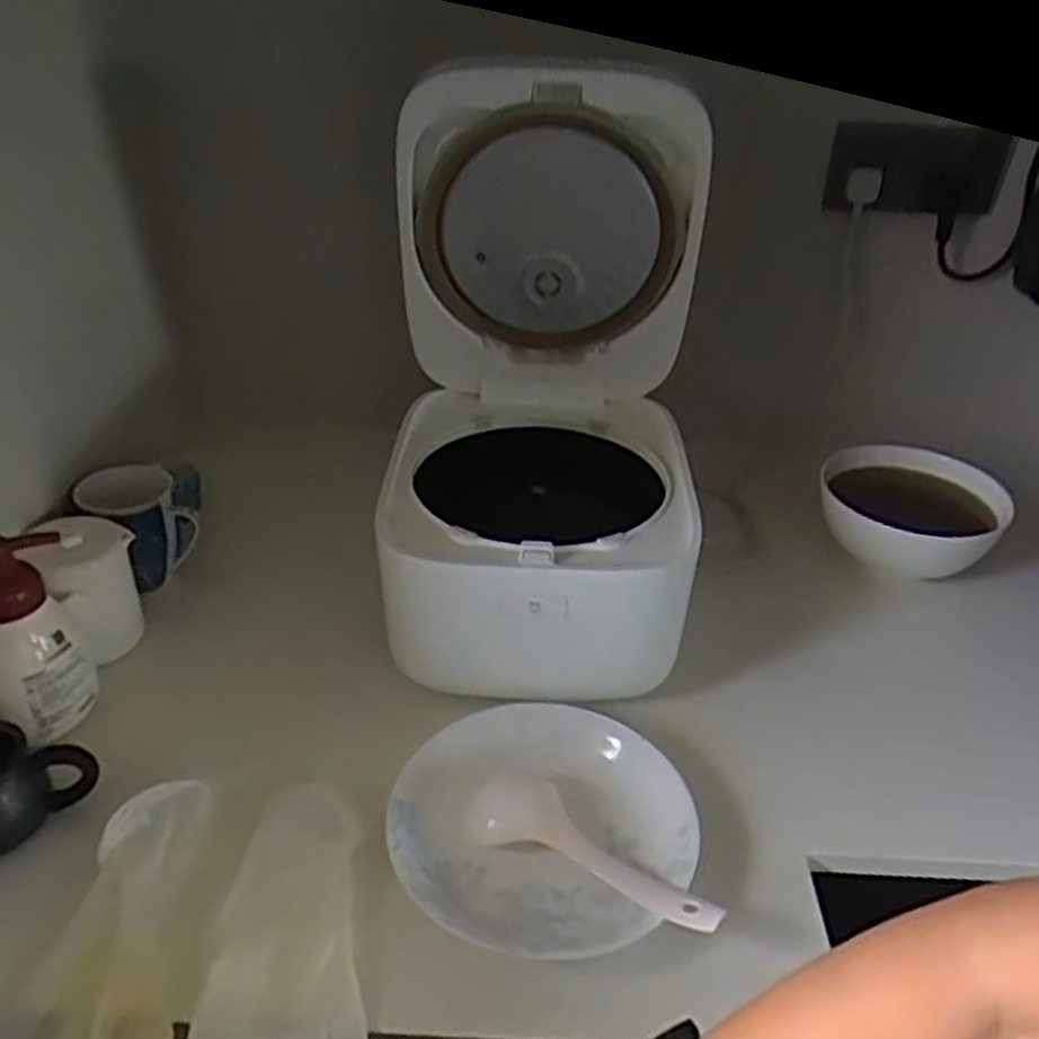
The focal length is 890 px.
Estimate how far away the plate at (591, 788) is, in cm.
59.3
